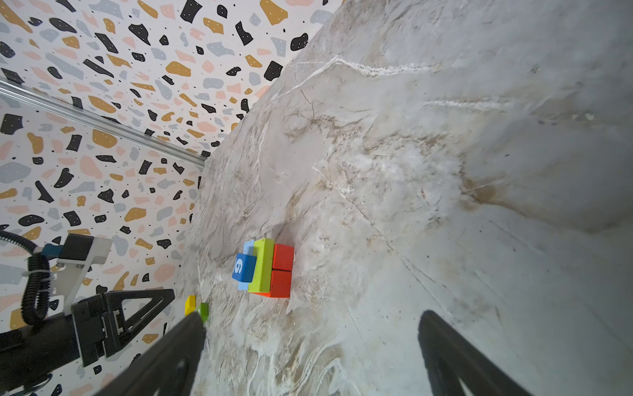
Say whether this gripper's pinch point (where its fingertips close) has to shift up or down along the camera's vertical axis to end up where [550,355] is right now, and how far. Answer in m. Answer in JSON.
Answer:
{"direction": "down", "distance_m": 0.027}

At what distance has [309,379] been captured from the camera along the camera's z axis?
0.741 ft

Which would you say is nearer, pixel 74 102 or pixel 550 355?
pixel 550 355

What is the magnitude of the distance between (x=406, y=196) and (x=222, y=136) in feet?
2.452

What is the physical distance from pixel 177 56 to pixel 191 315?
0.638 metres

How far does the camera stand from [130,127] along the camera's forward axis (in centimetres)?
76.8

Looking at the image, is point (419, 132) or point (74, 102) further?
point (74, 102)

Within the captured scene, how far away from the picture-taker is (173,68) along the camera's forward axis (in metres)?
0.565

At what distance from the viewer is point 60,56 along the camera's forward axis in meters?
0.543

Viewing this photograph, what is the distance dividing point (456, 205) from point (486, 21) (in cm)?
15.2

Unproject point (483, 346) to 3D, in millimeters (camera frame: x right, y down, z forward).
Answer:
(105, 85, 135)

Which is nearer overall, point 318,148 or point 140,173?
point 318,148

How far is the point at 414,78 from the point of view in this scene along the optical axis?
0.228 meters

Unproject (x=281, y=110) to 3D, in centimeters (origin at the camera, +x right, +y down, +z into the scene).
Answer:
(-6.5, -16.8, 46.3)

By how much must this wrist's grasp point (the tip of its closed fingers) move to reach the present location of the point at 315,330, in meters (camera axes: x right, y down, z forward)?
(0.004, 0.084, 0.143)

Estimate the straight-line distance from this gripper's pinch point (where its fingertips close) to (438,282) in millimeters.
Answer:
116

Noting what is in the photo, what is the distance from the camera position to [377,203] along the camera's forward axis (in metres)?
0.221

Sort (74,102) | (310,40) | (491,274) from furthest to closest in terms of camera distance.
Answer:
(74,102)
(310,40)
(491,274)

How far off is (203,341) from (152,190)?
880mm

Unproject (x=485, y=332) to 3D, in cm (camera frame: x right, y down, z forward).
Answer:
(10.7, 7.8, 13.6)

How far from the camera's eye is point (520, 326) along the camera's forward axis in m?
0.126

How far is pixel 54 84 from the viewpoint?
2.008 ft

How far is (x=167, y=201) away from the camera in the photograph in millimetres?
821

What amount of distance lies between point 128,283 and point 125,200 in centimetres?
25.1

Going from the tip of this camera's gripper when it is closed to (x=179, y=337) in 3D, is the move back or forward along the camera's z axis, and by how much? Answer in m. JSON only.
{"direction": "back", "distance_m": 0.017}

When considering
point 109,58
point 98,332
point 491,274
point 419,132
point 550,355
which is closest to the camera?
point 550,355

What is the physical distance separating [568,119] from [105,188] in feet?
3.301
